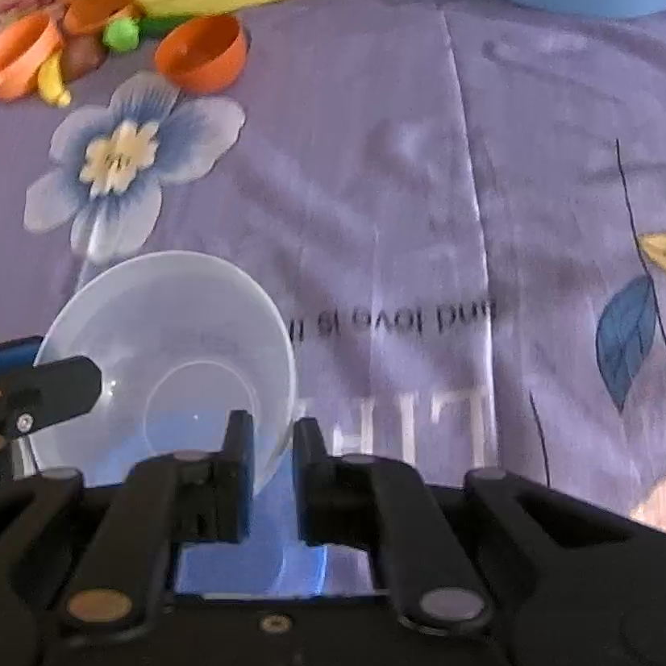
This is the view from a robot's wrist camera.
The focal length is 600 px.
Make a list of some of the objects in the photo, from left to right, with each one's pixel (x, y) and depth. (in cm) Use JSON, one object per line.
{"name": "yellow toy banana", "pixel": [51, 86], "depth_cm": 46.3}
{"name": "green toy vegetable", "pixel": [121, 35], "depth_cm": 45.8}
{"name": "green toy vegetable", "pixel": [150, 27], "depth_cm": 46.6}
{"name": "orange toy bowl", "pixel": [206, 54], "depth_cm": 41.4}

